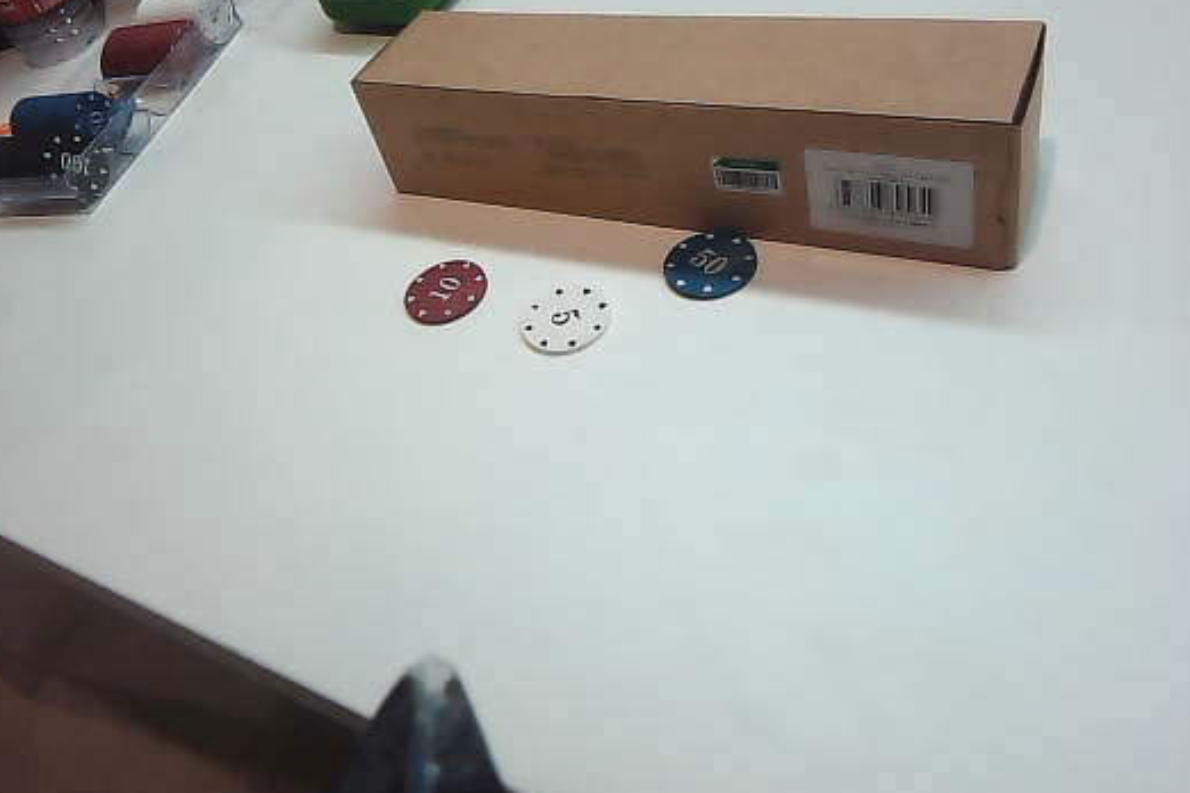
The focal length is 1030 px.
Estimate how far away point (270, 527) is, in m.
0.394
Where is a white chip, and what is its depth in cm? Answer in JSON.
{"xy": [561, 315], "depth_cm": 43.1}
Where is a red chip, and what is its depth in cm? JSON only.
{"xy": [445, 292], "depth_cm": 46.3}
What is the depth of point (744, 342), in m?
0.397
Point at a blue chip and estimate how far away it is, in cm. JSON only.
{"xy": [707, 263], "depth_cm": 43.0}
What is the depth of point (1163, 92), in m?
0.432
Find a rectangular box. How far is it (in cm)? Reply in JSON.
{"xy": [698, 128], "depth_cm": 40.9}
